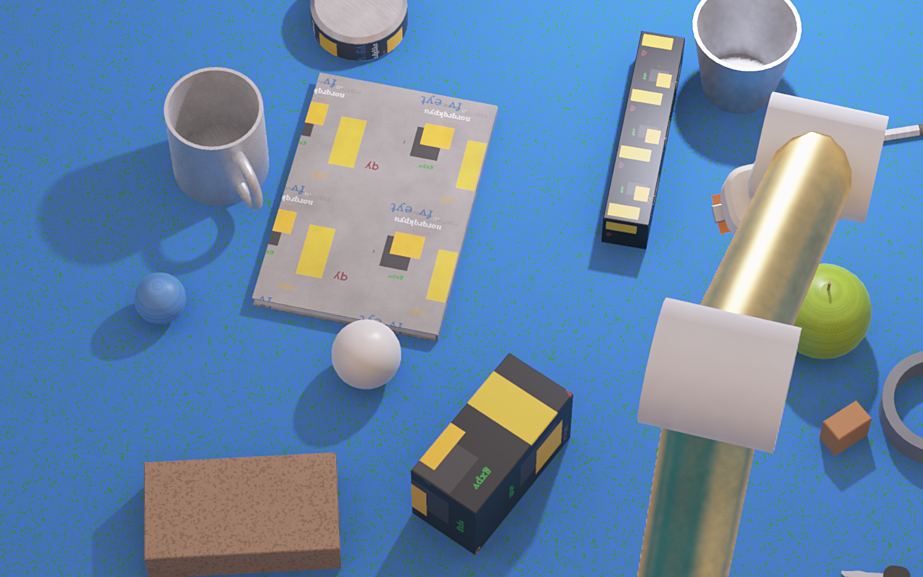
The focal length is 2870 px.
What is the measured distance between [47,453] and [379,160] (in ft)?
1.25

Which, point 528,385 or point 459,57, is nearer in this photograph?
point 528,385

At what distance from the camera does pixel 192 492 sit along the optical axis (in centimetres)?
226.5

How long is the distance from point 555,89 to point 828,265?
12.22 inches

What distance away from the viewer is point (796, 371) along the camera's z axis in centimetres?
236.2

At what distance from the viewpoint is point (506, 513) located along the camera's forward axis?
2.29 m

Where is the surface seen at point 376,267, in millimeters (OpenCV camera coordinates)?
(-71, -17, 2397)

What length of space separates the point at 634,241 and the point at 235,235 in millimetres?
337

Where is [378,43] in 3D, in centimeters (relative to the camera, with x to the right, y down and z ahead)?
(-7.2, -21.3, 249.4)

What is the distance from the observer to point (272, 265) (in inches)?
94.44

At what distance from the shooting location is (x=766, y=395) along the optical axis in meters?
1.57

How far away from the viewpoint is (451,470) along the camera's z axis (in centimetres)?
223.1

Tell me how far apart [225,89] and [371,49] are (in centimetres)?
14.4

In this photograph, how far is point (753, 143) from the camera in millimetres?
2473

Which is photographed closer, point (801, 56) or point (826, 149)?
point (826, 149)

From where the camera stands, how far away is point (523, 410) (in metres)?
2.26

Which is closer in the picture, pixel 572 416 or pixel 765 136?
pixel 765 136
